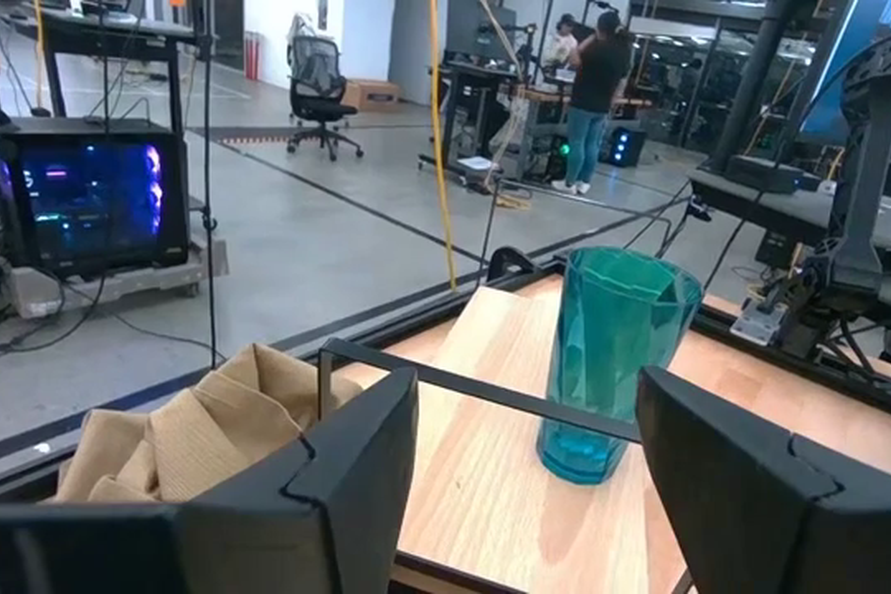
[request] If the gripper must move away from the tall teal tumbler @ (x=629, y=294), should it shift right or left in this view?
A: left B: right
[reply] A
[request] Between the tall teal tumbler @ (x=629, y=294) and the image centre, which has the smaller pixel x-coordinate, the object or the centre?
A: the object B: the centre
[reply] B
